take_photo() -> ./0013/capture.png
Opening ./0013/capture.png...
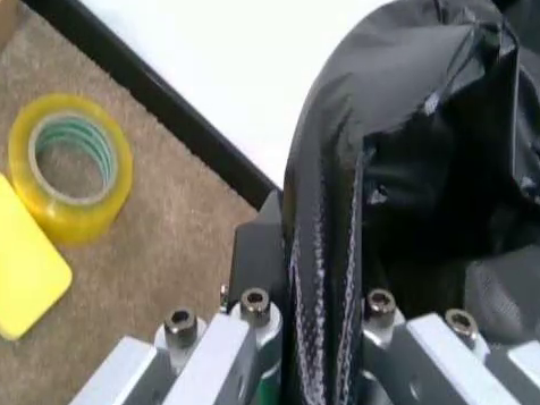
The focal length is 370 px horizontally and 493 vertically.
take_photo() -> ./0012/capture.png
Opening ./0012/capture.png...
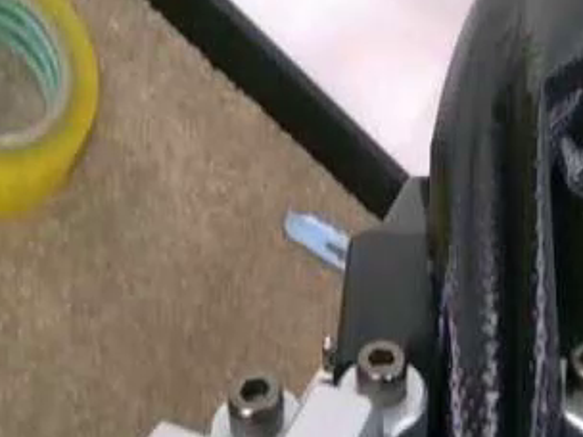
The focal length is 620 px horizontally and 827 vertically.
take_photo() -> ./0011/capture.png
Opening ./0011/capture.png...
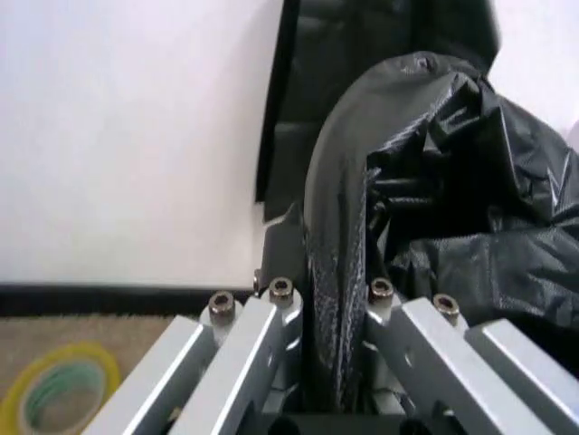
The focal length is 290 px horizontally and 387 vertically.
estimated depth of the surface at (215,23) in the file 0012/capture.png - 50.4 cm.
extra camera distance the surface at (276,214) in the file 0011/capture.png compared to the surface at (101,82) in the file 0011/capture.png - 9.0 cm.
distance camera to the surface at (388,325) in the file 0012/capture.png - 9.6 cm.
